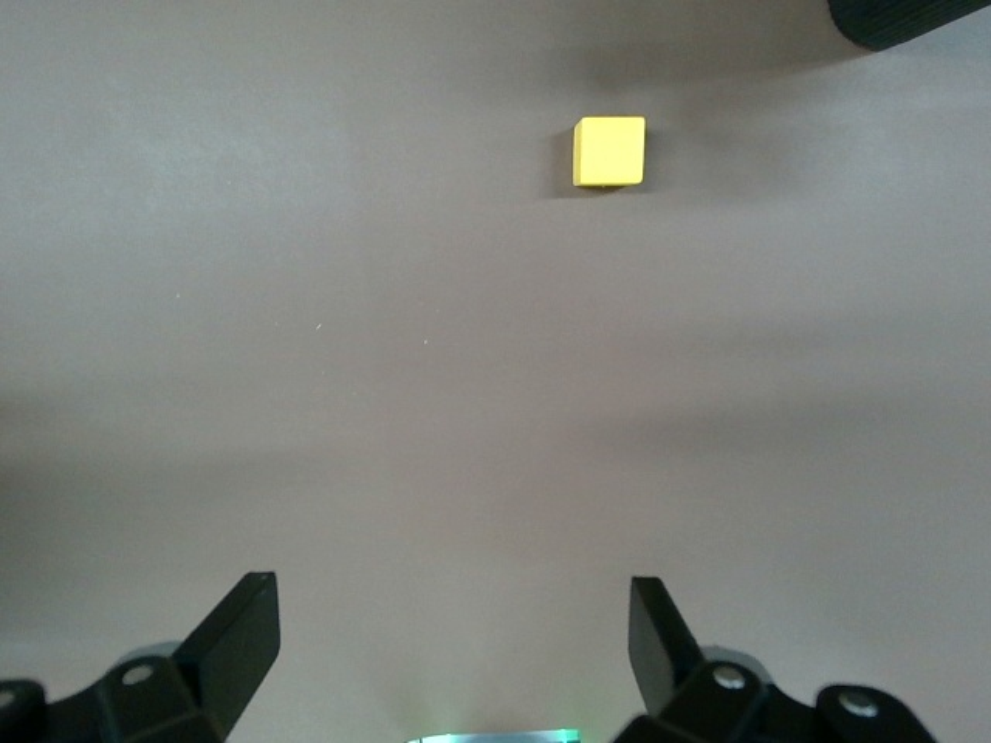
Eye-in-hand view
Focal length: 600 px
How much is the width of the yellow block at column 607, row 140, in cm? 5.5cm
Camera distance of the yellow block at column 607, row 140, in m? 0.467m
